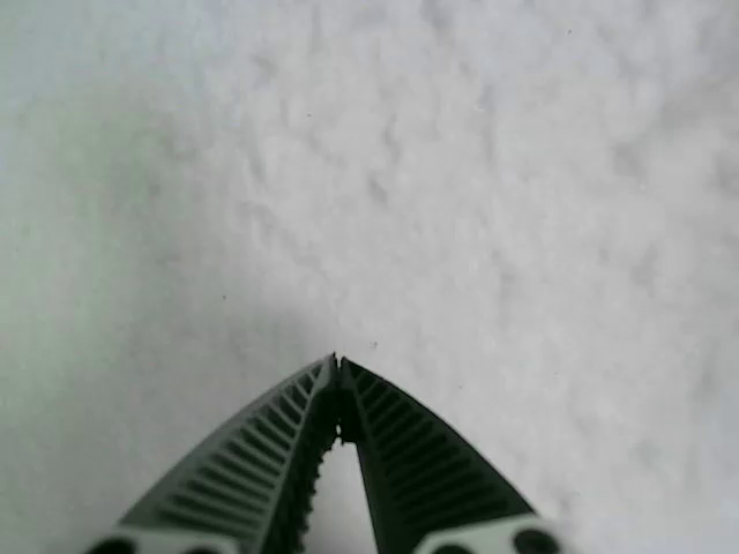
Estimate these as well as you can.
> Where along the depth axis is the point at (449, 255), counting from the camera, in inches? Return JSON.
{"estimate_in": 5.4}
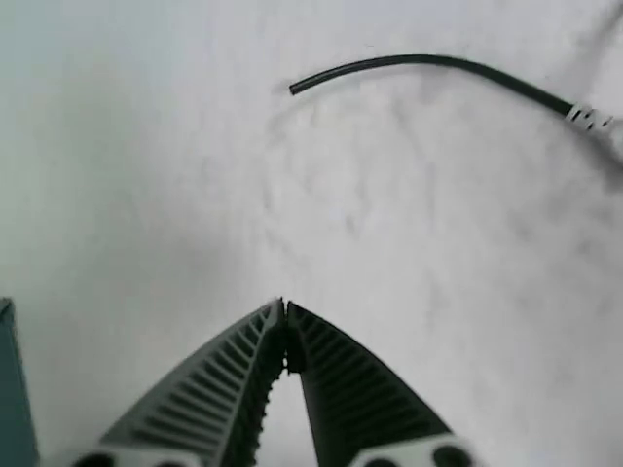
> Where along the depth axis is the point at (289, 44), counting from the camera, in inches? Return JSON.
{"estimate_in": 7.1}
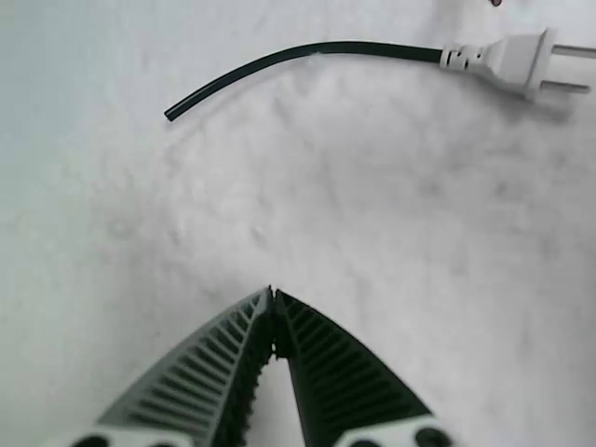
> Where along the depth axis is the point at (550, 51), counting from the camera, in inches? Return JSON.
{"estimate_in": 5.4}
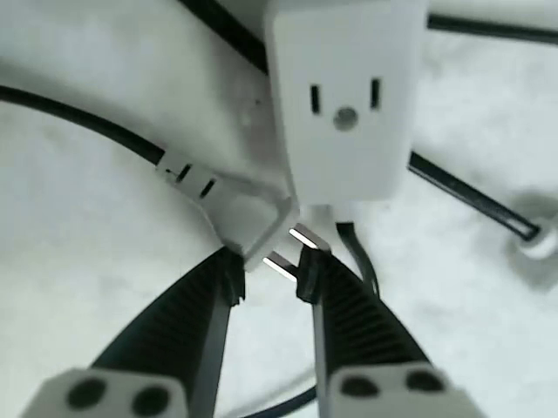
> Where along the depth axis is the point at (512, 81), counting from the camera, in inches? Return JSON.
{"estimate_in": 4.4}
